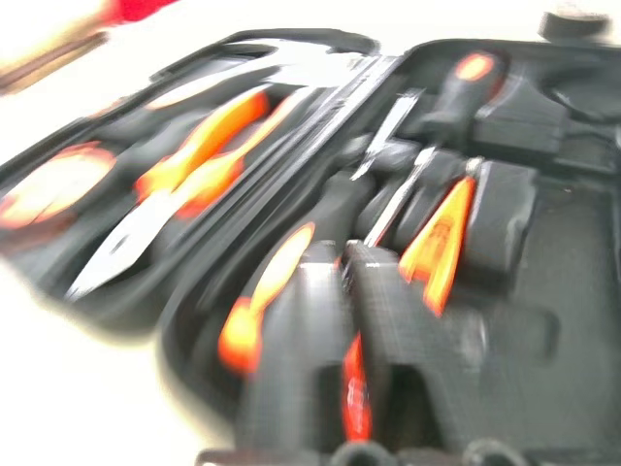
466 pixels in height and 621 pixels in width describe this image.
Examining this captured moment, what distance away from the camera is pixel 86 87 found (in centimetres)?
35.7

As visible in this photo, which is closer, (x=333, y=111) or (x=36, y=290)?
(x=36, y=290)

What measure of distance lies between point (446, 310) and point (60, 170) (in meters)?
0.192

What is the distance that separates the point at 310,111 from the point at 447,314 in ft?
0.403

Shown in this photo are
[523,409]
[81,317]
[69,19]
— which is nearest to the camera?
[523,409]

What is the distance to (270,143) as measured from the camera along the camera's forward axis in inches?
7.11

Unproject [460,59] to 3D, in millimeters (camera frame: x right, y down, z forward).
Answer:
(90, -106, 231)

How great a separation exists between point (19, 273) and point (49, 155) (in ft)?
0.292

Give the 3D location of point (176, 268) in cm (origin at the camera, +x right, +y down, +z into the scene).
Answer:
(-4.7, 1.1, 13.3)

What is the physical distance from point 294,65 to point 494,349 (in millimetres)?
212

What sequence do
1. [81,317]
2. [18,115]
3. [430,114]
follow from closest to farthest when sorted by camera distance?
[81,317]
[430,114]
[18,115]

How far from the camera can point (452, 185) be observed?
0.499ft

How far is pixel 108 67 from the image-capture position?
388 mm

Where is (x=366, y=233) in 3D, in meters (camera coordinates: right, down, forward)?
(0.021, -0.001, 0.144)

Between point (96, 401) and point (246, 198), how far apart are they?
3.51 inches

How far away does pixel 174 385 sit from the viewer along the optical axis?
0.104 metres

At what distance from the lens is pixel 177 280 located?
0.130 metres

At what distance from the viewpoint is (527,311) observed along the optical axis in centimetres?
12.5

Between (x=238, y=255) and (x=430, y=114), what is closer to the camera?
(x=238, y=255)

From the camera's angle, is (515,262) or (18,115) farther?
(18,115)

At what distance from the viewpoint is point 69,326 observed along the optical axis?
0.512 ft

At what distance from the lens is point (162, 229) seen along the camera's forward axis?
0.153 metres

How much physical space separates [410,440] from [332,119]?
147 millimetres
